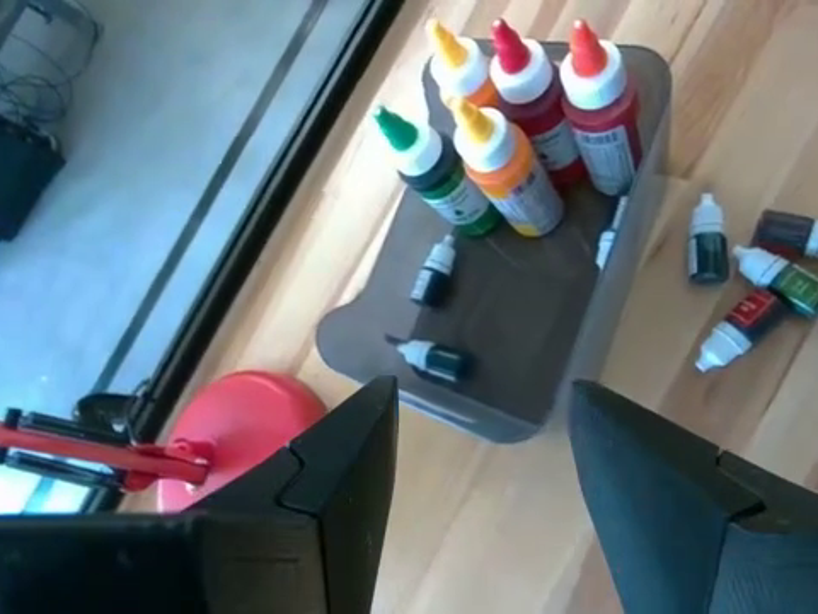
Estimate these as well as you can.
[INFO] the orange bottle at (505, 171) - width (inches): 1.3
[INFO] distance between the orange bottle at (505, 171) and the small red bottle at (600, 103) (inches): 2.1
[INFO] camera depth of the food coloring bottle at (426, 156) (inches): 11.0
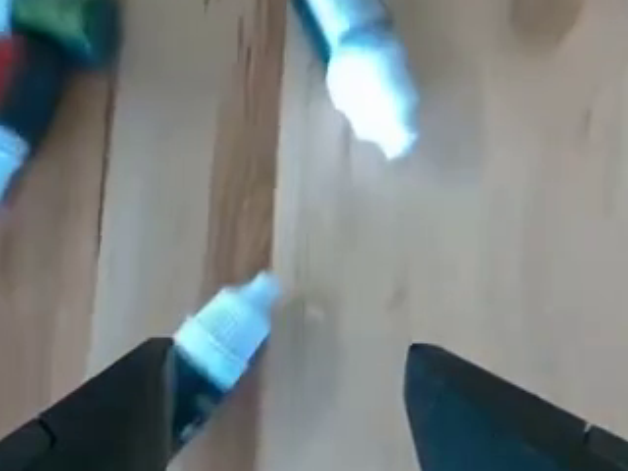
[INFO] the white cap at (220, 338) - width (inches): 0.6
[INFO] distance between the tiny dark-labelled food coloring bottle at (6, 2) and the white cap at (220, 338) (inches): 4.1
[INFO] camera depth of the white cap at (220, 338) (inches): 5.9
